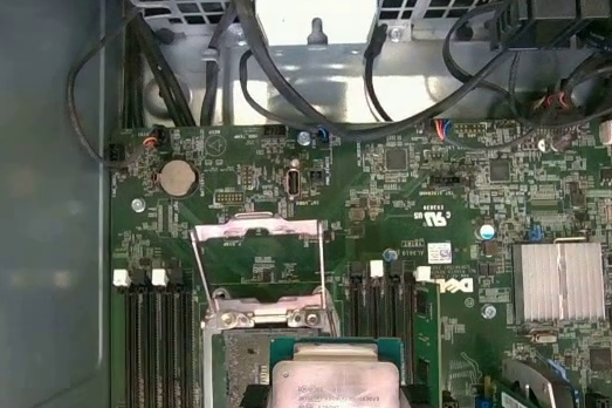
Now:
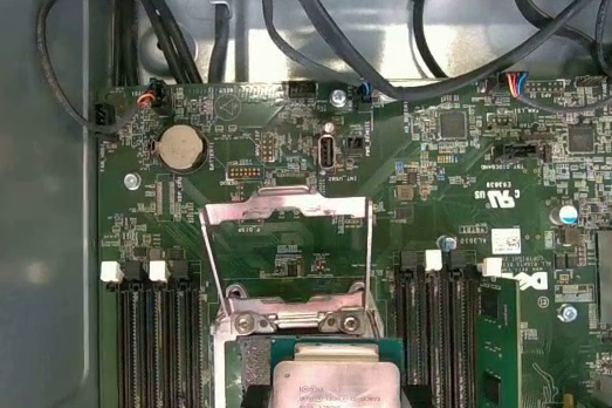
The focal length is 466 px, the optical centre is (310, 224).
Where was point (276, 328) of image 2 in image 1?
[254, 324]
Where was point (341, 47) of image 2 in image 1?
[299, 105]
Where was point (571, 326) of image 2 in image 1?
[492, 322]
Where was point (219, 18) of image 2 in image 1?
[209, 71]
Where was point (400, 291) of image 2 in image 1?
[353, 293]
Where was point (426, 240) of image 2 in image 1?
[375, 252]
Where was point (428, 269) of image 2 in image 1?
[373, 275]
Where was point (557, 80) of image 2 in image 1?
[480, 123]
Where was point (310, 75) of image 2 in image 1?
[281, 120]
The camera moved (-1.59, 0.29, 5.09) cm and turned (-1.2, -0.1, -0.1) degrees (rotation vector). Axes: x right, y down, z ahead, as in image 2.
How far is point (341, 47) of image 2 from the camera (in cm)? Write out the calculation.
Match in image 1: (299, 105)
Lens distortion: small
With the camera's turn undone = (299, 105) rotated by (1.2, 0.1, 0.1) degrees = (300, 95)
Parallax in y = 95 - 47 = 48 px
Pixels from centre = 95 - 224 = -129 px
Depth = (focal length * move down - pixels from centre * move ahead) / parallax = (466 * 0.29 - (-129) * 5.09) / 48 = (135.14 - (-656.61)) / 48 = 791.75 / 48 = 16.5 cm
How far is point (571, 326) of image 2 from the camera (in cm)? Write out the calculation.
Match in image 1: (492, 322)
Lens distortion: small
With the camera's turn undone = (492, 322) rotated by (1.2, 0.1, 0.1) degrees = (492, 312)
Parallax in x = 492 - 571 = -79 px
Pixels from centre = 492 - 310 = 182 px
Depth = (focal length * move right - pixels from centre * move ahead) / parallax = (466 * (-1.59) - 182 * 5.09) / (-79) = (-740.94 - 926.38) / (-79) = -1667.32 / (-79) = 21.1 cm
